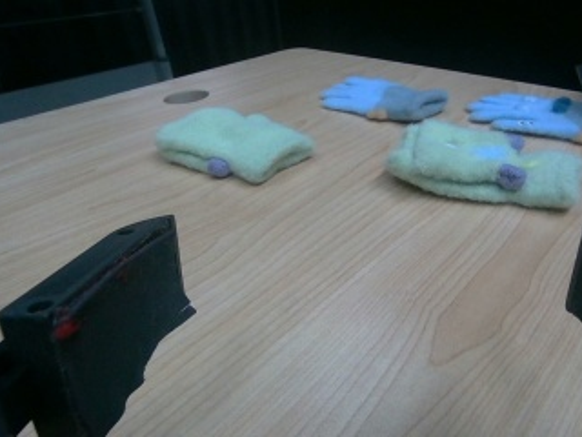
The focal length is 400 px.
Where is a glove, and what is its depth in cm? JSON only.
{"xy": [377, 99], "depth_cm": 36.8}
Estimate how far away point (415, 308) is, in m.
0.170
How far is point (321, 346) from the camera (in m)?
0.155
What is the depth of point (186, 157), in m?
0.286
